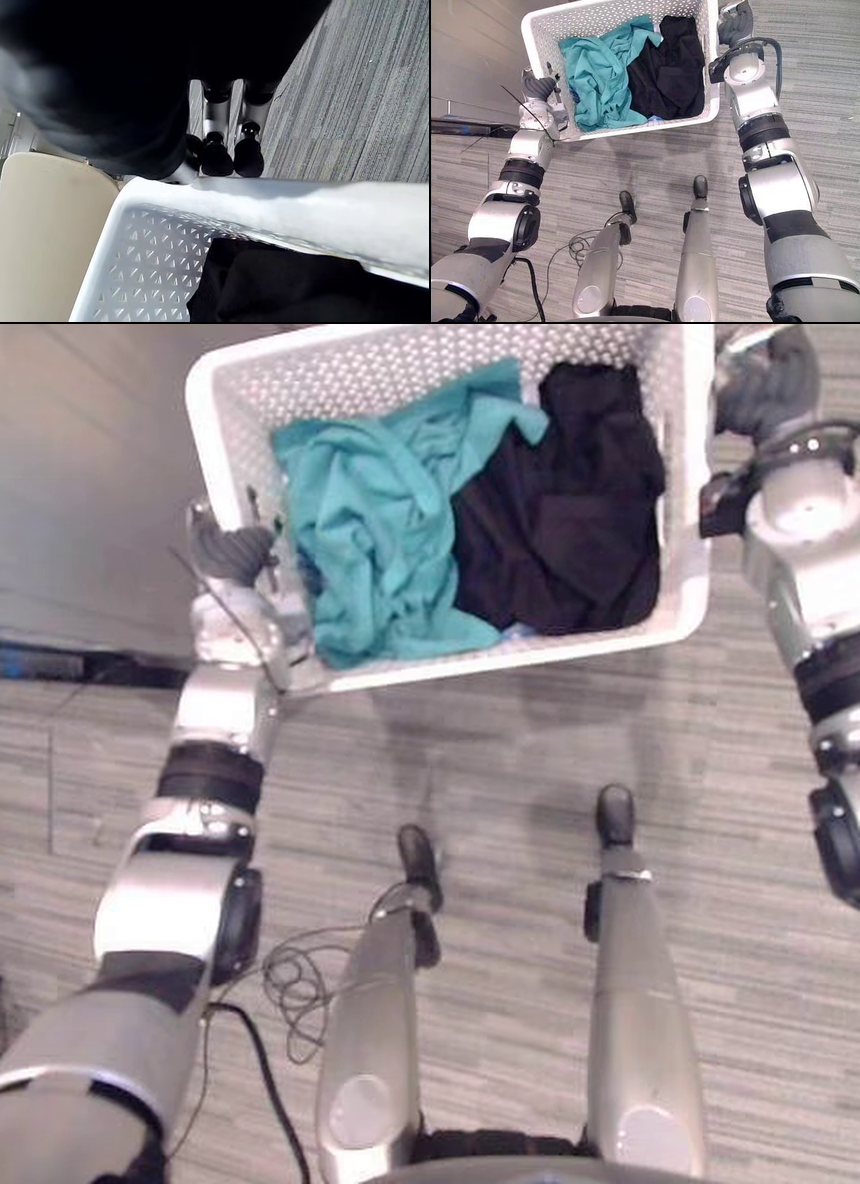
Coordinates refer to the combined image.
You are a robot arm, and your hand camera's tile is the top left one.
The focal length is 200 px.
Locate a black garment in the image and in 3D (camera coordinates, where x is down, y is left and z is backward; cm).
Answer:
[288,289], at (8.3, -5.6, -14.2)

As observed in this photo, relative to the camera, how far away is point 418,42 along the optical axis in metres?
0.47

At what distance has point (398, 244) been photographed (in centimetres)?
6.2

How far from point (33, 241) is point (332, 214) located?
422mm

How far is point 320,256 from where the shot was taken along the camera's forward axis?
132 millimetres

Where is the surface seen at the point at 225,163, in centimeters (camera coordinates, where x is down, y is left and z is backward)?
(-0.4, -0.9, -11.4)

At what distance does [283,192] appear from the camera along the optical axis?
0.09 metres

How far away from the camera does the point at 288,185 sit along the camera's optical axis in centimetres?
8.7

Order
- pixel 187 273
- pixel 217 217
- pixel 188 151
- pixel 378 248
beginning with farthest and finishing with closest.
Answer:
pixel 187 273 > pixel 217 217 > pixel 188 151 > pixel 378 248

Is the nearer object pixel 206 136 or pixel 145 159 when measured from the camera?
pixel 145 159

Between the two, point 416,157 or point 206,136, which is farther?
point 416,157

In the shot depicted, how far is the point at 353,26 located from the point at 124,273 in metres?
0.89

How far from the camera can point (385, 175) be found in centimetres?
49.1

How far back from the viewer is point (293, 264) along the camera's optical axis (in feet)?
0.48

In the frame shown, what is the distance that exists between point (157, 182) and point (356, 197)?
122mm

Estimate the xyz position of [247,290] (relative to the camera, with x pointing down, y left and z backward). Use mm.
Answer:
(98, -32, -167)

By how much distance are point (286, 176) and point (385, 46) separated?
0.47m

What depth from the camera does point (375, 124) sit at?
528 millimetres
